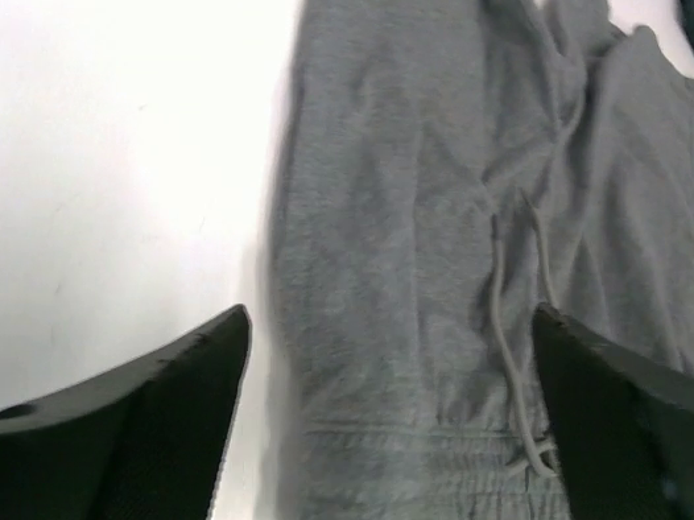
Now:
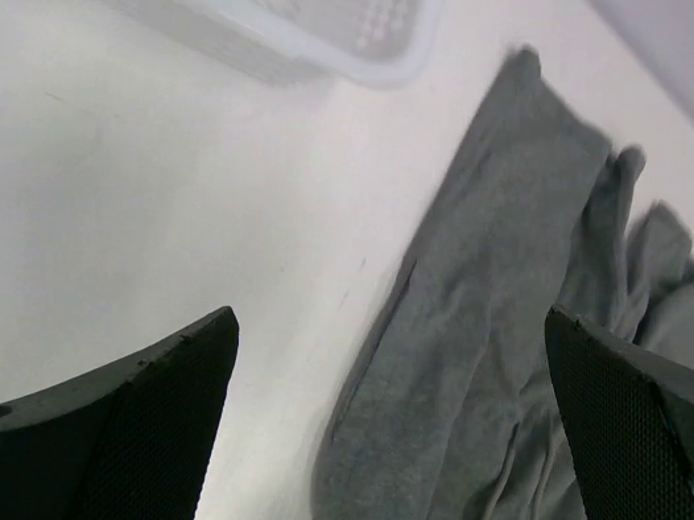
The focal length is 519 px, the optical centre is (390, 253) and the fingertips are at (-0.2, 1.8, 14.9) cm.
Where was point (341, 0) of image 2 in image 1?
out of view
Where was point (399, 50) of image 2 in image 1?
out of view
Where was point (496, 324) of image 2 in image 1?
[427, 116]
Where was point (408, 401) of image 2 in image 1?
[351, 205]
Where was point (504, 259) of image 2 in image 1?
[408, 47]
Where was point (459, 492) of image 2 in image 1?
[455, 297]
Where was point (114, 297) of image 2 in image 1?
out of view
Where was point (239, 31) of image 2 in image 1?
out of view
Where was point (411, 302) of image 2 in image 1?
[315, 105]
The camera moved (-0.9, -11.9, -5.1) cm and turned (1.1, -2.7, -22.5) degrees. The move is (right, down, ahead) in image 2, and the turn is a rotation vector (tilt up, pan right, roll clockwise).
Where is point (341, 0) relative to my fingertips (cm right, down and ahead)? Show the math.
Match in image 1: out of view, so can't triangulate
Depth by eye ≈ 31.7 cm
Right of the camera = (x - centre x) * depth / focal length = (341 - 390) * 31.7 / 519 = -3.0 cm
Down from the camera = (y - centre y) * depth / focal length = (0 - 253) * 31.7 / 519 = -15.5 cm
From the fingertips = (right, down, depth) - fingertips = (-3.0, -15.5, 31.7) - (-0.2, 1.8, 14.9) = (-2.8, -17.3, 16.8) cm
Would the fingertips close on that exact spot? no
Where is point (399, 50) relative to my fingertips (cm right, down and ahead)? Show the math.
Match in image 1: out of view, so can't triangulate
Depth by eye ≈ 25.7 cm
Right of the camera = (x - centre x) * depth / focal length = (399 - 390) * 25.7 / 519 = 0.4 cm
Down from the camera = (y - centre y) * depth / focal length = (50 - 253) * 25.7 / 519 = -10.1 cm
From the fingertips = (right, down, depth) - fingertips = (0.4, -10.1, 25.7) - (-0.2, 1.8, 14.9) = (0.6, -11.9, 10.8) cm
Would the fingertips close on that exact spot? no
